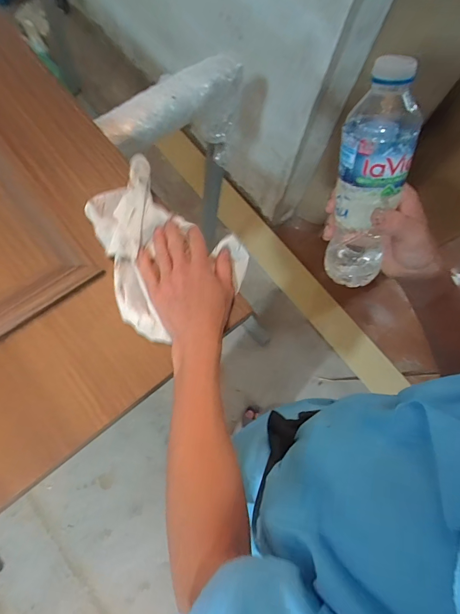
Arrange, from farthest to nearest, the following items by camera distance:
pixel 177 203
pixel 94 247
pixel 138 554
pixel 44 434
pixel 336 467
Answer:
1. pixel 177 203
2. pixel 138 554
3. pixel 94 247
4. pixel 44 434
5. pixel 336 467

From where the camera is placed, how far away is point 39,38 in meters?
1.953

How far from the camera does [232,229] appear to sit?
1.727 meters

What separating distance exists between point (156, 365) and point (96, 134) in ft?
1.128

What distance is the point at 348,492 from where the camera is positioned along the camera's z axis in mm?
263

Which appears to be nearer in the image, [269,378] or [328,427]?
[328,427]

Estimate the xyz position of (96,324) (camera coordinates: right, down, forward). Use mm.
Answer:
(-159, 21, 419)

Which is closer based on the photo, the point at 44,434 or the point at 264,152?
the point at 44,434

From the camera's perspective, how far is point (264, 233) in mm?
1672

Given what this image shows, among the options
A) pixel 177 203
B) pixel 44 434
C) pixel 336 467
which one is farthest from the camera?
pixel 177 203

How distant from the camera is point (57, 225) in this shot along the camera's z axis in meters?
0.446

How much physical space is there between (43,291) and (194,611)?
0.354 metres

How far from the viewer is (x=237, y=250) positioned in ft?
1.480

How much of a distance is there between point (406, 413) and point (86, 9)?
255.2cm

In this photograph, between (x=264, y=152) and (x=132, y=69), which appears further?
(x=132, y=69)

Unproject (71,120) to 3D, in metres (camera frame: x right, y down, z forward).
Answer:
(-0.227, -0.267, 0.503)

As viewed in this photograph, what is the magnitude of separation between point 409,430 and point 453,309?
222 mm

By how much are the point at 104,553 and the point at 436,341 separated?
1.321 meters

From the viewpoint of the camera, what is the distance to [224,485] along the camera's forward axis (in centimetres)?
32.8

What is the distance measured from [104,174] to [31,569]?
1.346 meters

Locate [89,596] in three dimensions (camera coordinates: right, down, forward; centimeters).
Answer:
(-47.0, 96.7, 117.3)

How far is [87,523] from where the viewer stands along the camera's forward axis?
1.239 metres

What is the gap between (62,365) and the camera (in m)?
0.402
